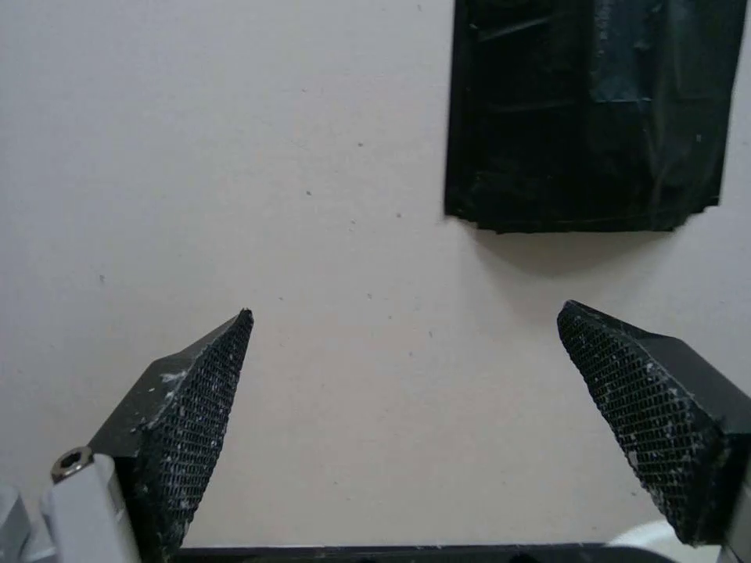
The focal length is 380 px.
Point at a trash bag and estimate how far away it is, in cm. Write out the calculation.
Position in the image: (591, 104)
Endpoints: (450, 116), (728, 116)
Span in pixels = 728 − 450 = 278 px
Real span ≈ 30.5 cm
Depth = focal length × real span / span in pixels = 380 × 30.5 / 278 = 41.7 cm
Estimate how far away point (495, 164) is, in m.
0.42
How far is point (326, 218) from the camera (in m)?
0.45
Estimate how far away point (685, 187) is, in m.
0.42
